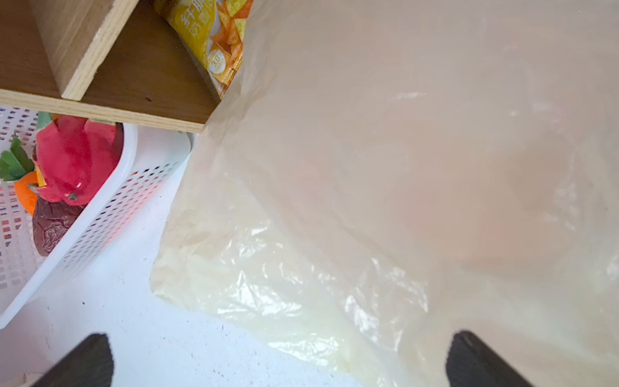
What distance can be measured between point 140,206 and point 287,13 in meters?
0.335

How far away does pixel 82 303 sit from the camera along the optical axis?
0.503 metres

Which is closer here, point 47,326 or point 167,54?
point 167,54

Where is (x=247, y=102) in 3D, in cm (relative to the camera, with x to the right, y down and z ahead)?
(-2.9, -4.0, 15.9)

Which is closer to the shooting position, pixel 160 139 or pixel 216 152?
pixel 216 152

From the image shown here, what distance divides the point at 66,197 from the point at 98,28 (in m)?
0.219

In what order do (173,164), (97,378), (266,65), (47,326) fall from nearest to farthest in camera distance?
(97,378)
(266,65)
(173,164)
(47,326)

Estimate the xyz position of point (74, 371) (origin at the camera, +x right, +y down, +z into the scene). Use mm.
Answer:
(-52, 37, 80)

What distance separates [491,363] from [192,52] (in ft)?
1.154

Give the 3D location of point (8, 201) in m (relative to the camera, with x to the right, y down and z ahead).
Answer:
(-0.430, 0.010, 0.478)

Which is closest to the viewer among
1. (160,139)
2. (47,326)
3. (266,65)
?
(266,65)

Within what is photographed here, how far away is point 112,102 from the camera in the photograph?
0.749 feet

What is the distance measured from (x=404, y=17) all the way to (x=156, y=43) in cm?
27.0

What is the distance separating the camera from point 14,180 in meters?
0.476

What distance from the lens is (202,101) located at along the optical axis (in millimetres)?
317

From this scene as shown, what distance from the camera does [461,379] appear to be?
3.83 inches

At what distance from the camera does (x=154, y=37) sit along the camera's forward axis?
32.0 cm

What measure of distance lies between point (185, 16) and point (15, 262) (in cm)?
38.7

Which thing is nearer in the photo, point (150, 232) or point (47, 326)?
point (150, 232)

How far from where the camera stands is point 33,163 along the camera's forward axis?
49.6 centimetres

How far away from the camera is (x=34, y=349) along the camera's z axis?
0.579 meters

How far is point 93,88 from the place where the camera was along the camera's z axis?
0.727 ft

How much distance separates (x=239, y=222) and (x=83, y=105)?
5.41 inches
